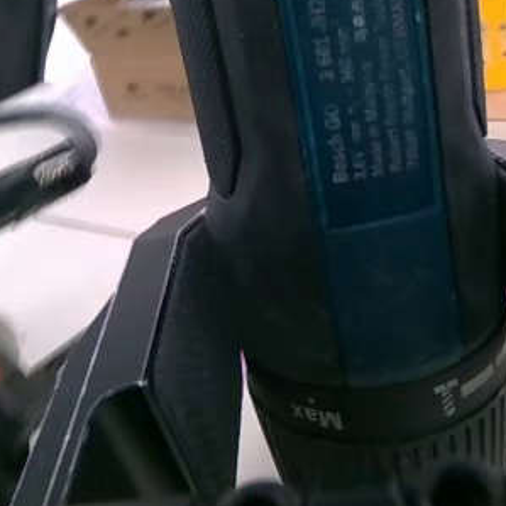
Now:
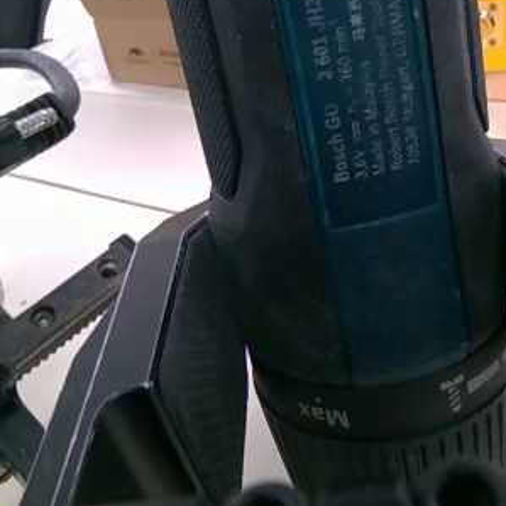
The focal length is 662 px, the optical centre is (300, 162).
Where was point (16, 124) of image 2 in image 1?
moved
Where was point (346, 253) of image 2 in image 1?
moved
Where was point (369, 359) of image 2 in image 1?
moved
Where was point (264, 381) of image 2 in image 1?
on the gripper
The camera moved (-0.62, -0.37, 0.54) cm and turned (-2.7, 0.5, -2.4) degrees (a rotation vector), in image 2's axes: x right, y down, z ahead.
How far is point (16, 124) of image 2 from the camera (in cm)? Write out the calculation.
Match in image 1: it moved, so can't triangulate
Depth by eye ≈ 11.9 cm
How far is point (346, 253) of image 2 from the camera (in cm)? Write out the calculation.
Match in image 1: it moved, so can't triangulate
Depth by eye ≈ 7.4 cm
